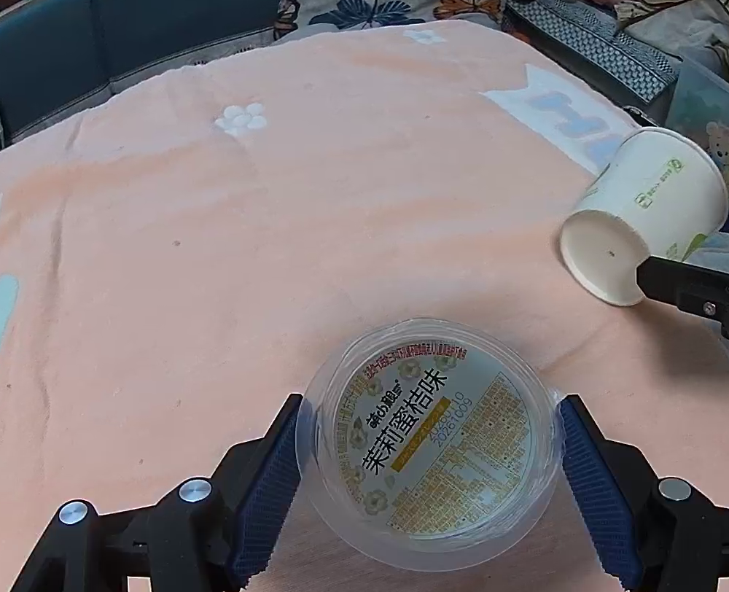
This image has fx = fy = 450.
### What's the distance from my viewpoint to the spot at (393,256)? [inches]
8.6 inches

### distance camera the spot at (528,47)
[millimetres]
387 millimetres

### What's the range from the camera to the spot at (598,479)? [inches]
3.0 inches

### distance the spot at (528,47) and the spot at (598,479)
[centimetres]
44.3 centimetres

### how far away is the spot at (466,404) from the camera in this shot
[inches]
4.4 inches

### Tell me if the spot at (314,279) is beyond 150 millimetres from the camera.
Yes

